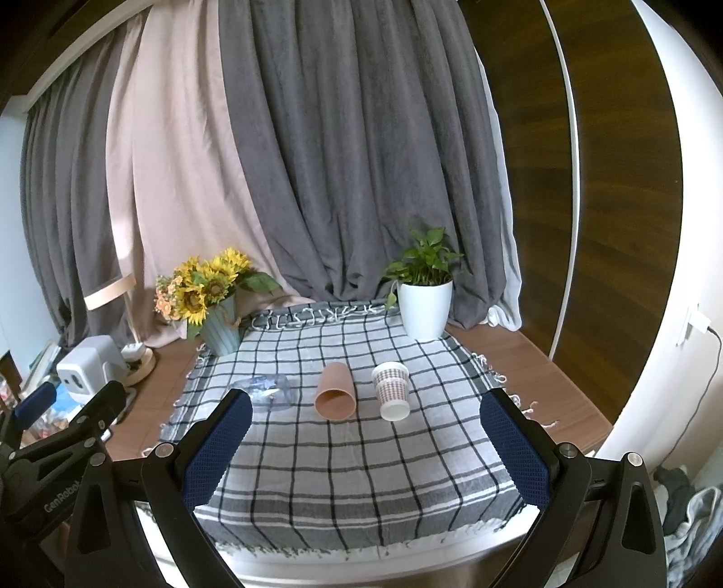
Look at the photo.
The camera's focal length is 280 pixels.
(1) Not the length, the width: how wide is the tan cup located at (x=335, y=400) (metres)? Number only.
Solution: 0.065
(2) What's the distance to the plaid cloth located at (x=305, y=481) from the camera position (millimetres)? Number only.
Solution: 365
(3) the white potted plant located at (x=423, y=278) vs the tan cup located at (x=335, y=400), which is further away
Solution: white potted plant
